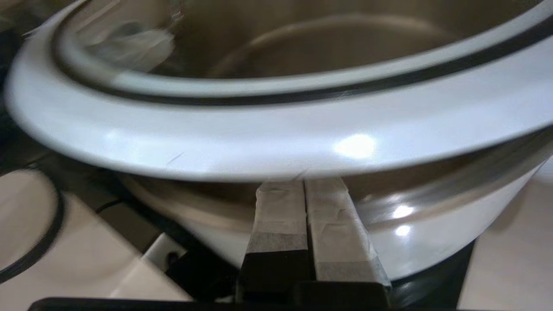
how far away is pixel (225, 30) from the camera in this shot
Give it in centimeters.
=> 30.5 cm
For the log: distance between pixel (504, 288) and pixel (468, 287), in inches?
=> 0.8 in
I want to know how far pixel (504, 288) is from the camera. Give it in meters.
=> 0.178 m
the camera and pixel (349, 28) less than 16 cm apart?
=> no
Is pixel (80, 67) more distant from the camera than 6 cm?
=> yes
